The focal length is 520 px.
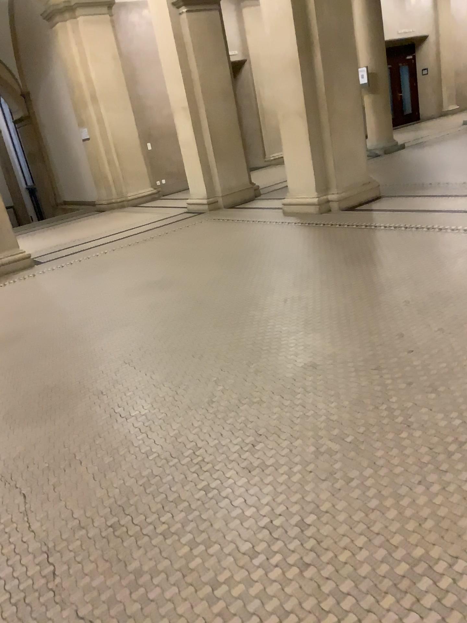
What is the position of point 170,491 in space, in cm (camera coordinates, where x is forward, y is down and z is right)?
(211, 77, -25)

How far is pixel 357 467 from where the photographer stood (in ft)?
6.64

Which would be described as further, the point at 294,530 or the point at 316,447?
the point at 316,447

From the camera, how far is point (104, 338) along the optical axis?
394 centimetres

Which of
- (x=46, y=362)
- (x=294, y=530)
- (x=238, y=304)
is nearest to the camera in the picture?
(x=294, y=530)

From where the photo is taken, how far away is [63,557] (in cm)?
189

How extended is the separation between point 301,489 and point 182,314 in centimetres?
233

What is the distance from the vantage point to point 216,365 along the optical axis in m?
3.13

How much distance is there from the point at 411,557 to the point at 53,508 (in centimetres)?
142

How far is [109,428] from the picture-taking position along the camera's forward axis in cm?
268

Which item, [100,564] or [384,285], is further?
[384,285]

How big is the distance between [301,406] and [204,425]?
485 millimetres

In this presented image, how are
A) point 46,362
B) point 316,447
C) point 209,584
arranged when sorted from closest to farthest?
point 209,584, point 316,447, point 46,362

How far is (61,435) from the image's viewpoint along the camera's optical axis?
107 inches

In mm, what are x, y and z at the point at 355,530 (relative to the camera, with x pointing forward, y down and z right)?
(1725, 756, 411)

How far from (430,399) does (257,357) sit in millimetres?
1084

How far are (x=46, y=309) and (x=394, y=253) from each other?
3.26 meters

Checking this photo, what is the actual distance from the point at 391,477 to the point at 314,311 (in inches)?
71.4

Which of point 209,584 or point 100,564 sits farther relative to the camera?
point 100,564

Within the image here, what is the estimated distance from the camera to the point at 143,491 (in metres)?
2.14

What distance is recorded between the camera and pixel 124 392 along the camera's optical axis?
3.04 m

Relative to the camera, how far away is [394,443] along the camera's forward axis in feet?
6.94

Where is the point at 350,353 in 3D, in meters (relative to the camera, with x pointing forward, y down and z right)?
(2.94, 0.28, 0.67)
